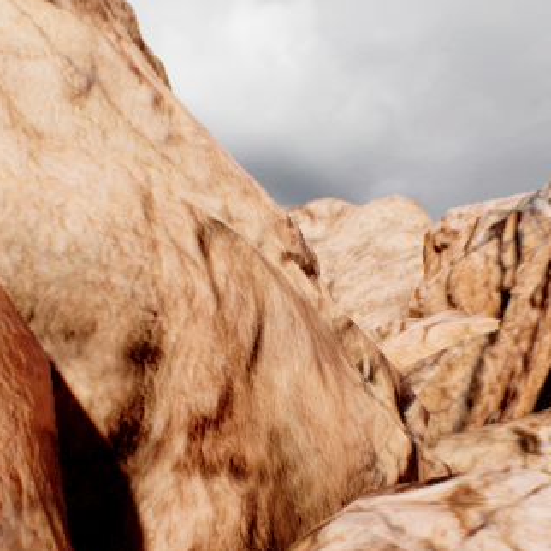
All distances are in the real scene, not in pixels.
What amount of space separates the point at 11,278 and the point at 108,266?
926 millimetres

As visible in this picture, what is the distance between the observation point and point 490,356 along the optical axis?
21.6 metres

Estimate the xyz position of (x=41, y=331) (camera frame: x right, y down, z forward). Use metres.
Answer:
(-2.00, 0.49, 4.62)

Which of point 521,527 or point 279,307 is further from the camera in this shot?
point 279,307

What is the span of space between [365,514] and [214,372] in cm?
213

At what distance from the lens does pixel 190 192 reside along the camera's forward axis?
8.19 meters

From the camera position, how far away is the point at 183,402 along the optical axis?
5.14 metres

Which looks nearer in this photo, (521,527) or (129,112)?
(521,527)

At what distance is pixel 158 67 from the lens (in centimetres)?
1352

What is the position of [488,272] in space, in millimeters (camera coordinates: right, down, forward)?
(11665, 52, 30677)

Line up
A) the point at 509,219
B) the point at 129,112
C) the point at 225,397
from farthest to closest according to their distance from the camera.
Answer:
the point at 509,219 → the point at 129,112 → the point at 225,397

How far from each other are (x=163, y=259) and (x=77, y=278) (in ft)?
3.45

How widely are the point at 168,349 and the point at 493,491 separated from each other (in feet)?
12.6

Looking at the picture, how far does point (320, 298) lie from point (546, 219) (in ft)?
74.3

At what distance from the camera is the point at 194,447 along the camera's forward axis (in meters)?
5.01

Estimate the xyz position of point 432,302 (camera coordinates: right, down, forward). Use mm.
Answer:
(9646, 1830, 34185)

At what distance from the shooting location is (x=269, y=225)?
9702 millimetres

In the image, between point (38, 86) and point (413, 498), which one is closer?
point (413, 498)

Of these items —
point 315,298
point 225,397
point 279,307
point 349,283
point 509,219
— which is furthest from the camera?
point 349,283

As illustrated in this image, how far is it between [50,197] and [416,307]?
105 feet

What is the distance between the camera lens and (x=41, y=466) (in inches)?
127

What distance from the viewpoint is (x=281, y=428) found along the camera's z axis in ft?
20.7

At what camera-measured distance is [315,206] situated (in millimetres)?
70478
